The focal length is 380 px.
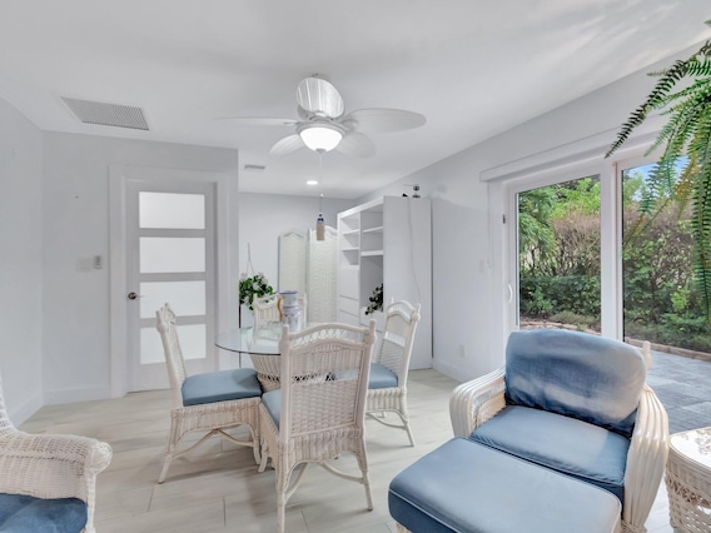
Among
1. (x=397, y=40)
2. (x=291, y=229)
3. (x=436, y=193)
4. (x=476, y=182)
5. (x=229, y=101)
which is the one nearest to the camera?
(x=397, y=40)

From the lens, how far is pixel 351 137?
7.55 ft

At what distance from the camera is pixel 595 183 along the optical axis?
2654 millimetres

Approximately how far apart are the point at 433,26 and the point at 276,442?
6.80 feet

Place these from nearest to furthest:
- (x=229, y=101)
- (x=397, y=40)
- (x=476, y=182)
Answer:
1. (x=397, y=40)
2. (x=229, y=101)
3. (x=476, y=182)

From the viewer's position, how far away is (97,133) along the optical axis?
10.6 feet

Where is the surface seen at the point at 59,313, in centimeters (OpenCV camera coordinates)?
(-254, 40, 321)

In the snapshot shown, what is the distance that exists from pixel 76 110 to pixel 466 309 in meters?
3.63

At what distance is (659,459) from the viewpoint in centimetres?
127

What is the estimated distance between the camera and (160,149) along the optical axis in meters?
3.46

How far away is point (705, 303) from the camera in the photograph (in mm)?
1325

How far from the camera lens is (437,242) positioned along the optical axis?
13.8 feet

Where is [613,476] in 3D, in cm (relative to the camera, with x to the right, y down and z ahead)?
(90, 73, 132)

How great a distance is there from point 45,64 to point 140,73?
497mm

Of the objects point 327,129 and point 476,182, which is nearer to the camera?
point 327,129

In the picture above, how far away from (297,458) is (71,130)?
3.28m

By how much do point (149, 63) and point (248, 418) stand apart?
2076 millimetres

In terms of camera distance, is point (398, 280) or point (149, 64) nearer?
point (149, 64)

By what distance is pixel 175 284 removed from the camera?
11.7ft

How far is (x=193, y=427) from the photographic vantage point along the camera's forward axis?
205cm

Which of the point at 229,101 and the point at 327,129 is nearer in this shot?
the point at 327,129

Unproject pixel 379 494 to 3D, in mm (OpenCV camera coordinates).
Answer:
(127, 1184, 1952)

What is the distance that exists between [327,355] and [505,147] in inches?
97.0
